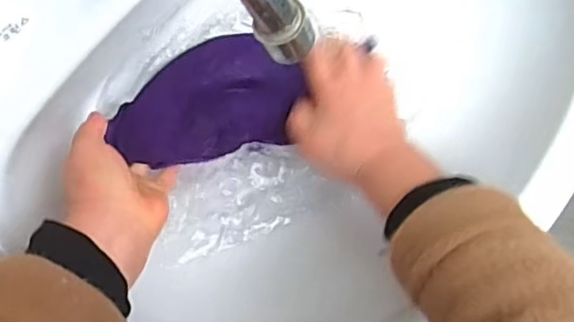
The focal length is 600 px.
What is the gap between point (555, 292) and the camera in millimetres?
306

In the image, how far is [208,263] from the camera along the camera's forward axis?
524mm

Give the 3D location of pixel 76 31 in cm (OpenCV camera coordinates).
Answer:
(-15.0, -9.3, 42.9)

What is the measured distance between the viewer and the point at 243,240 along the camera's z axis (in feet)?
1.738

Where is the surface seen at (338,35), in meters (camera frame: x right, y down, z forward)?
(0.044, -0.107, 0.509)

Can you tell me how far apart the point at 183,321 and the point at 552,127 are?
336mm

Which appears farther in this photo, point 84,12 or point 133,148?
point 133,148

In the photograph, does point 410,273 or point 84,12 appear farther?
point 84,12

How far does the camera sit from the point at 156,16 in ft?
1.715

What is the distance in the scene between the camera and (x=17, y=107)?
0.432 m

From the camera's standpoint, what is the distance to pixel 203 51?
1.662 feet

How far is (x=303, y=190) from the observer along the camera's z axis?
0.535 meters

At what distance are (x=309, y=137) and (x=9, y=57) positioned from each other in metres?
0.225

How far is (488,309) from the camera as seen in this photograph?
1.051 feet

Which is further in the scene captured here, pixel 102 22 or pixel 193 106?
pixel 193 106

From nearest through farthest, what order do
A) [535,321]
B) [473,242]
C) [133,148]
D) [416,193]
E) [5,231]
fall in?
[535,321], [473,242], [416,193], [5,231], [133,148]

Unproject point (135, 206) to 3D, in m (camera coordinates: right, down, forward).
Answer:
(-0.103, 0.031, 0.409)

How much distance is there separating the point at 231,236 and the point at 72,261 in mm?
170

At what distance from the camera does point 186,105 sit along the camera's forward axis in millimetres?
504

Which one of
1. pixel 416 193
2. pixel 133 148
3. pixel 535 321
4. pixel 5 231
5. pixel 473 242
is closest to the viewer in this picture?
pixel 535 321

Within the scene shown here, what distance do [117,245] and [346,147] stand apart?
18.0 cm

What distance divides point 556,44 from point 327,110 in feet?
0.614

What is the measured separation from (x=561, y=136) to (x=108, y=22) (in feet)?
1.135
